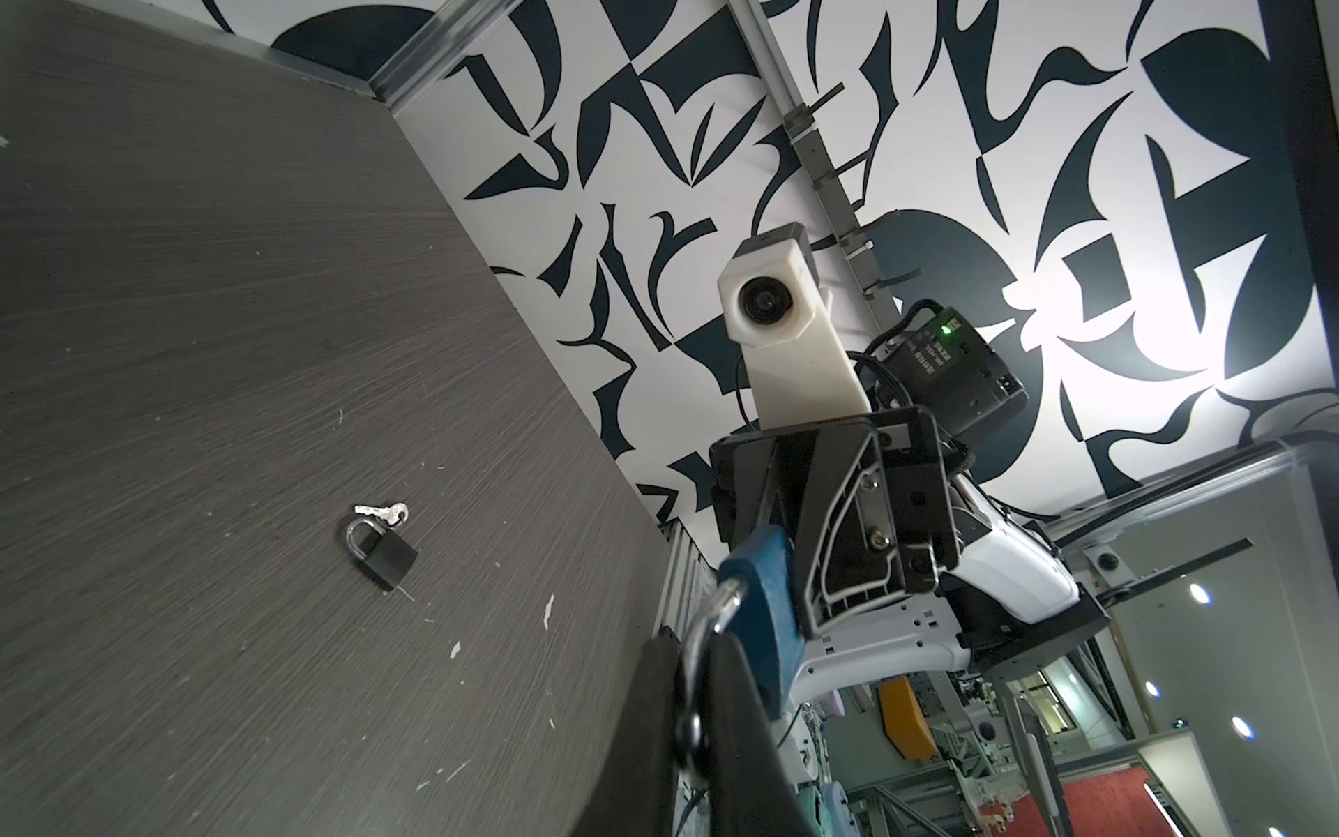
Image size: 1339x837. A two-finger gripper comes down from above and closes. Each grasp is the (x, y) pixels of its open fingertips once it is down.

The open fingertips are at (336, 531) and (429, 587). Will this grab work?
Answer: Yes

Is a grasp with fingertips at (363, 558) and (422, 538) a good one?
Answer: No

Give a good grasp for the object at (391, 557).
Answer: [[358, 536], [414, 580]]

